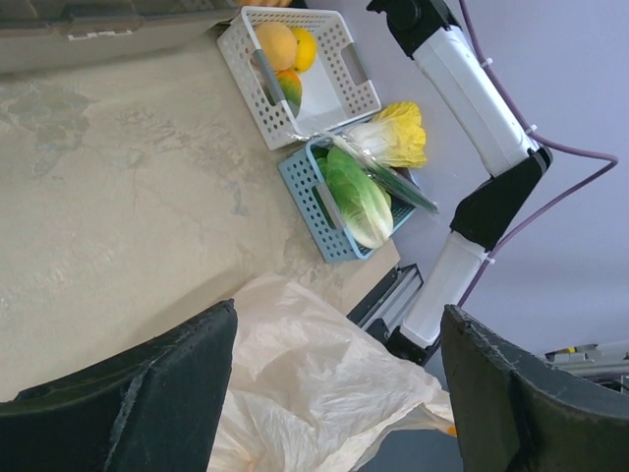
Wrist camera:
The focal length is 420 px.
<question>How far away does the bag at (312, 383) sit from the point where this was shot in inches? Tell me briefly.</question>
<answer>Roughly 15.6 in.</answer>
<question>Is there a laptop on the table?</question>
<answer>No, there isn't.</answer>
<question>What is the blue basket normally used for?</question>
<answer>It is normally used for storing or carrying items.</answer>
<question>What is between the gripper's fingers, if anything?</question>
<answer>A crumpled, whitish plastic bag is between the two black fingers.</answer>
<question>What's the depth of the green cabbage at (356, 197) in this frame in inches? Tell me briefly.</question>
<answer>Looks like 26.0 in.</answer>
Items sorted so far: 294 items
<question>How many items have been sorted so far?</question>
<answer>294 items</answer>
